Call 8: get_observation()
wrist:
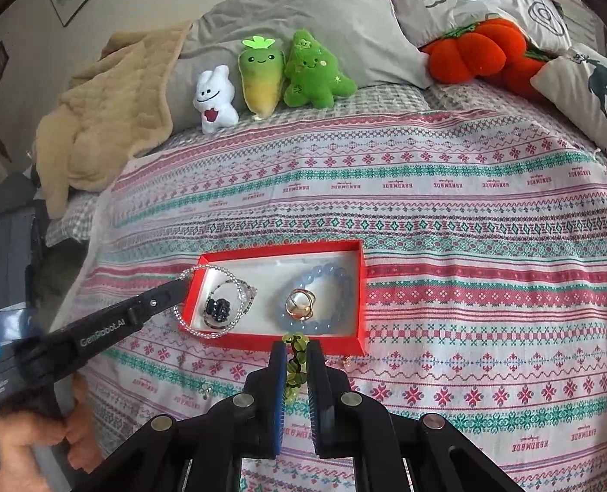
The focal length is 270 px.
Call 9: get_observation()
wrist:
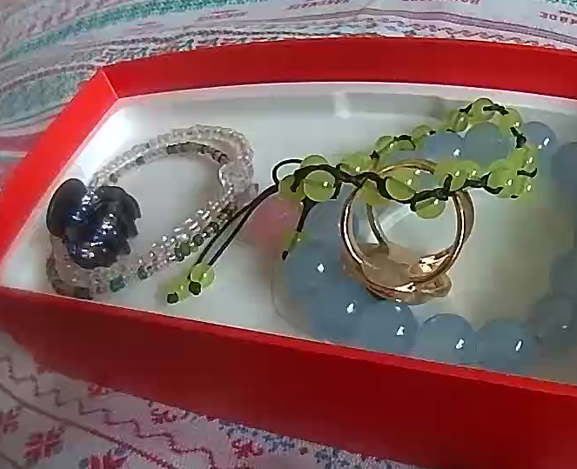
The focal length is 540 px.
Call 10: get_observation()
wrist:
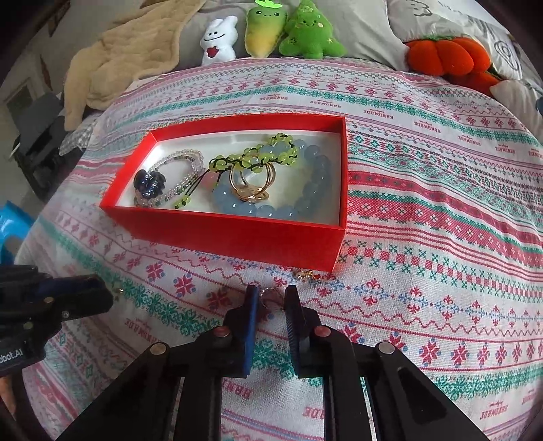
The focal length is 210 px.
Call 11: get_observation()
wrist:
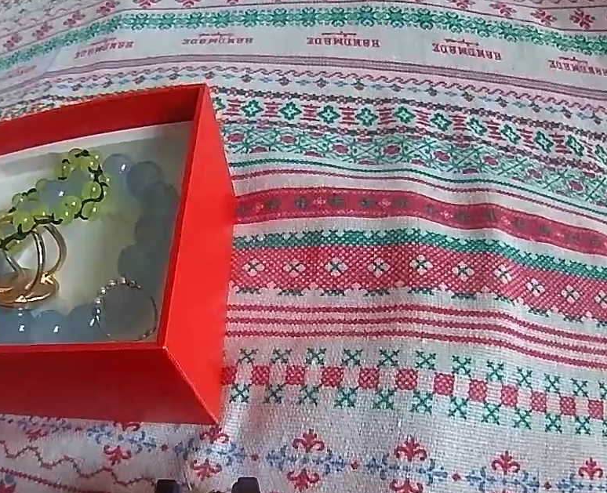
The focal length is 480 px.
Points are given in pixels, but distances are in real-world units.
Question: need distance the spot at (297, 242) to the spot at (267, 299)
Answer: 2.5 centimeters

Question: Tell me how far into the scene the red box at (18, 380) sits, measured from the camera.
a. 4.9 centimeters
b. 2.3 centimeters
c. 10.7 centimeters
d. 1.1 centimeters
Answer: c

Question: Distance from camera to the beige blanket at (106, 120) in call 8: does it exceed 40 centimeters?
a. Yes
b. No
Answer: a

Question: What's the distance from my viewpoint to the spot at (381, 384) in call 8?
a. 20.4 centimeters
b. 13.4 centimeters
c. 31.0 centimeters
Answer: a

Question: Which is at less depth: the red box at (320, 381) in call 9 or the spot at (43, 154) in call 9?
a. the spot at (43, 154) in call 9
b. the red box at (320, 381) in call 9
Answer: b

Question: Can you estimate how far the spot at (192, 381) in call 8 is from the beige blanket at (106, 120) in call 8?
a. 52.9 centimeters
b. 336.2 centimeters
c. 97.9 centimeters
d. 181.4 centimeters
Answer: c

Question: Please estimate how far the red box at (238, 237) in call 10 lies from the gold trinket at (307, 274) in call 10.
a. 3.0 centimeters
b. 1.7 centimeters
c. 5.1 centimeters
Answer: c

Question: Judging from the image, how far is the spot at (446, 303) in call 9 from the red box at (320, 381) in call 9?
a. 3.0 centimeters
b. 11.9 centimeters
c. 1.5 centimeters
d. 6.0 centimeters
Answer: a

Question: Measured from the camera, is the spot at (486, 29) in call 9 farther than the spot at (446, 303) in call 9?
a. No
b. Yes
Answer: b

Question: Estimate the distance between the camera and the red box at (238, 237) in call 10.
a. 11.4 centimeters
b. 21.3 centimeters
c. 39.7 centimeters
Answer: a

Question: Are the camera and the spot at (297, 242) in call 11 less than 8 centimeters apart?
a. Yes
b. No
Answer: b

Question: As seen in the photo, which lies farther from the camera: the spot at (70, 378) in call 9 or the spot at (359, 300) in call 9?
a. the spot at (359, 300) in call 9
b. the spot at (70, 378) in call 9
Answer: b

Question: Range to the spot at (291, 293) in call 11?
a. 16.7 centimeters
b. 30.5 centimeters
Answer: a

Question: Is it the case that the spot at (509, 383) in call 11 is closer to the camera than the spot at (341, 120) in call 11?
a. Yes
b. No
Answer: a

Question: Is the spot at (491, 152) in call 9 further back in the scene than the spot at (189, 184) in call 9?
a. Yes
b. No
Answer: b

